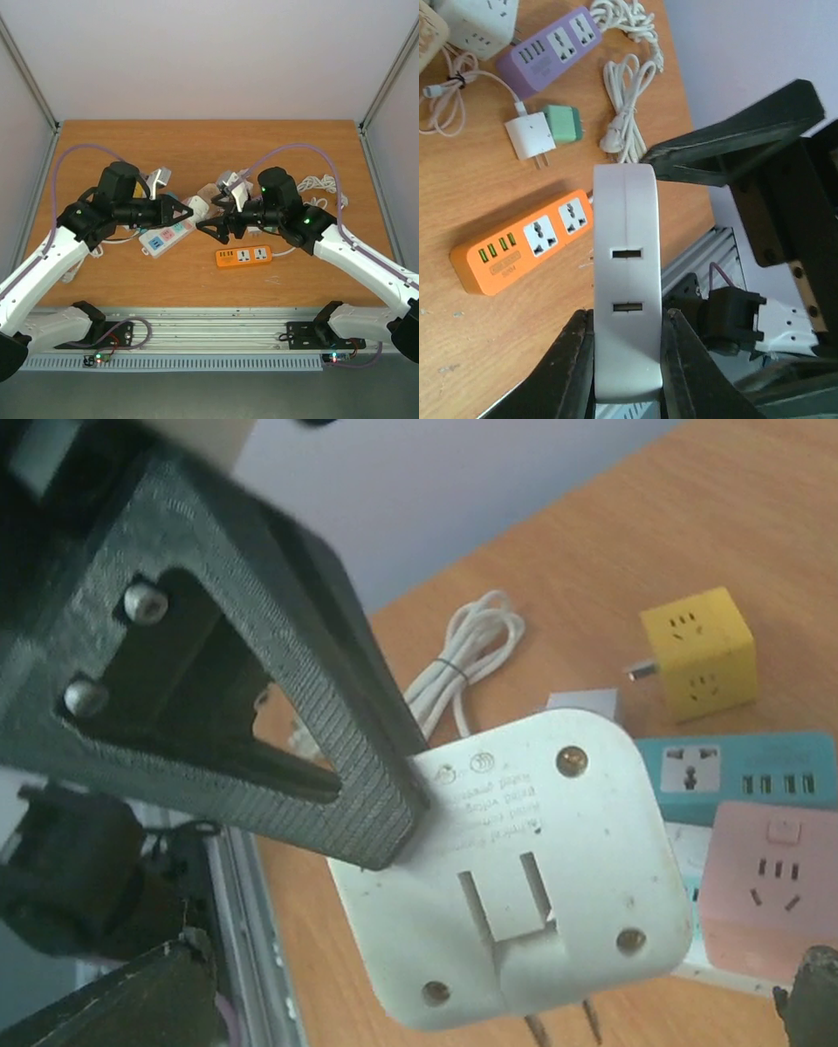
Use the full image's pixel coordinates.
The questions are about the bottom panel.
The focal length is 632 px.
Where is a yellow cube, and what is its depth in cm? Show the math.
Position in the image: (696, 654)
Edges: (630, 677), (752, 638)
Size in the image = sqrt((752 - 630)^2 + (677 - 638)^2) = 128 px
Actual size ≈ 8.1 cm
Depth = focal length * actual size / size in the image = 632 * 8.1 / 128 = 40.0 cm
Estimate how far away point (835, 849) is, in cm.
25.6
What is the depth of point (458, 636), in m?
0.508
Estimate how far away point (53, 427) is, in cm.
10.0
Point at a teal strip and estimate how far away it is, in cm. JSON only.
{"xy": [741, 770], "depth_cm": 36.1}
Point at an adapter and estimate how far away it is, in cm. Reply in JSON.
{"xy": [525, 865], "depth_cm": 11.9}
